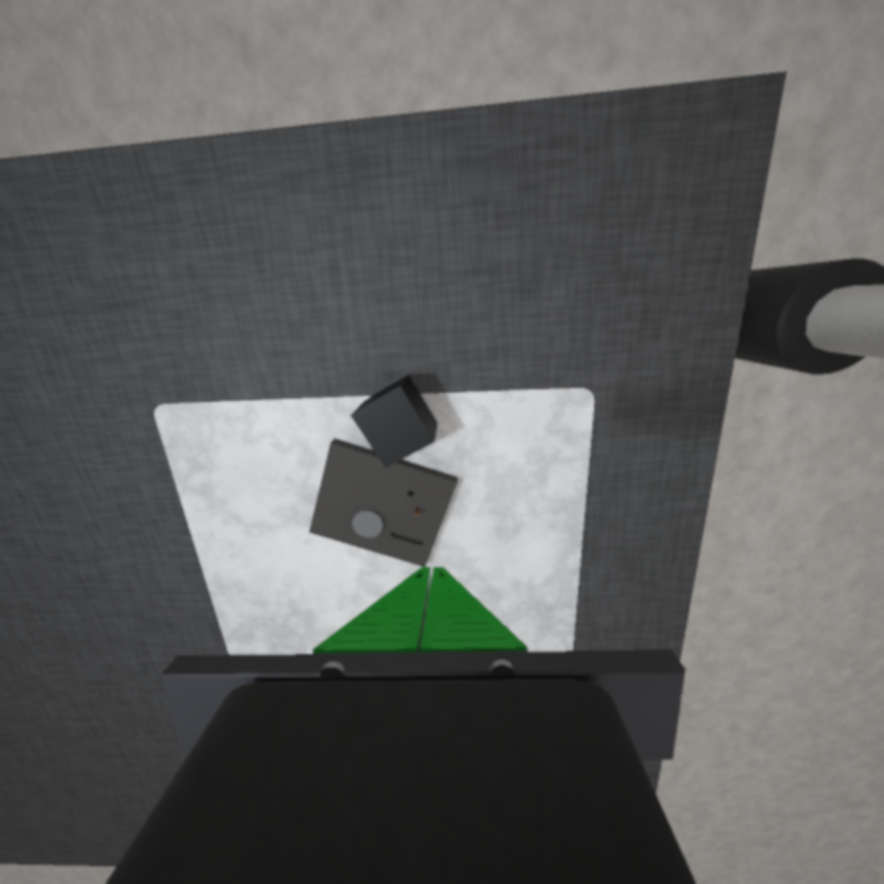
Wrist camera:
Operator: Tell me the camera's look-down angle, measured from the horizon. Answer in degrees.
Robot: 70°
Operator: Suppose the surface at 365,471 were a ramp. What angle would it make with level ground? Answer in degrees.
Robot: 0°
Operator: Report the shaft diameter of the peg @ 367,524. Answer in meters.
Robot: 0.031 metres
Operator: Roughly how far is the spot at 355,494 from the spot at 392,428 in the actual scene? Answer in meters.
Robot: 0.105 metres
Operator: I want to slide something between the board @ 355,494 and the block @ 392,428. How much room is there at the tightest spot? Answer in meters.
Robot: 0.011 metres
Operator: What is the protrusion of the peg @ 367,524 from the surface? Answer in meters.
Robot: 0.006 metres
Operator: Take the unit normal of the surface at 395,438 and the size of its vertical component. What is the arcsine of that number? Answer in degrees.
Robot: 90°
